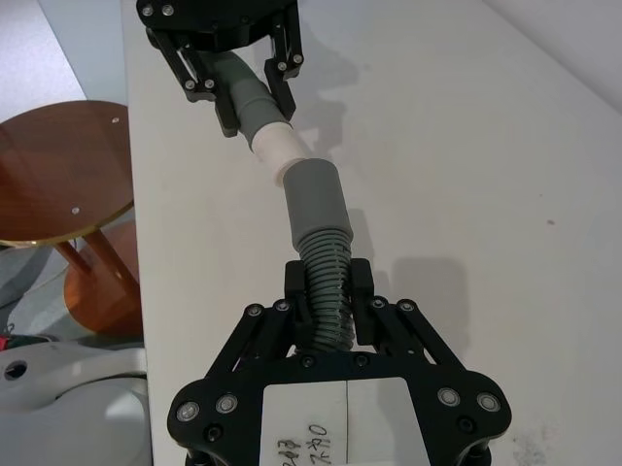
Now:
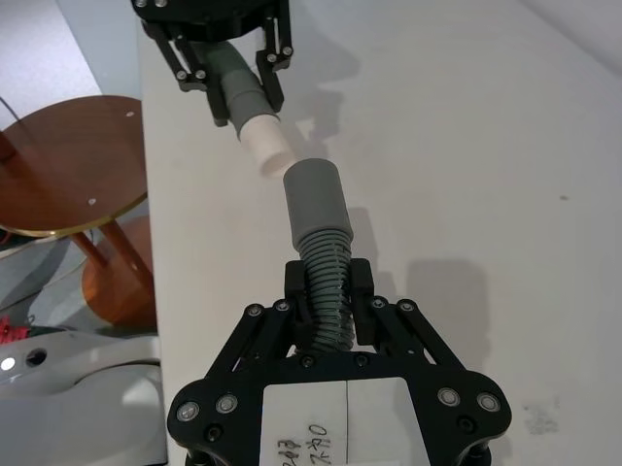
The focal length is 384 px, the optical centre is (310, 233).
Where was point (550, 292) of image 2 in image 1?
[542, 313]
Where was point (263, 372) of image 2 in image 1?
on the gripper
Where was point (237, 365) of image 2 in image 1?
on the gripper
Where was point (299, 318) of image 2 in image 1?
on the gripper
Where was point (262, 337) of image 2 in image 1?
on the gripper
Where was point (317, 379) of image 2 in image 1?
on the gripper
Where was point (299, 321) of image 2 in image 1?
on the gripper
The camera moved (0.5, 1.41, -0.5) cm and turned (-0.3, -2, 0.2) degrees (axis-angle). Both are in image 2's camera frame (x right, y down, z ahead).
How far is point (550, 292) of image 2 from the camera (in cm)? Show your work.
In image 1: (542, 313)
Lens distortion: small
Corrected for the turn = (542, 313) rotated by (0.3, 2, -0.2) degrees = (561, 312)
Shift in y = 312 - 292 = 20 px
Pixels from centre = 312 - 233 = 79 px
Depth = (focal length × move down - pixels from centre × move ahead) / shift = (384 × 1.41 - 79 × (-0.5)) / 20 = (541.44 - (-39.5)) / 20 = 580.94 / 20 = 29.0 cm
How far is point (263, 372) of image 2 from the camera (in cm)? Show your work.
In image 1: it moves with the camera, so can't triangulate
Estimated depth ≈ 12.3 cm
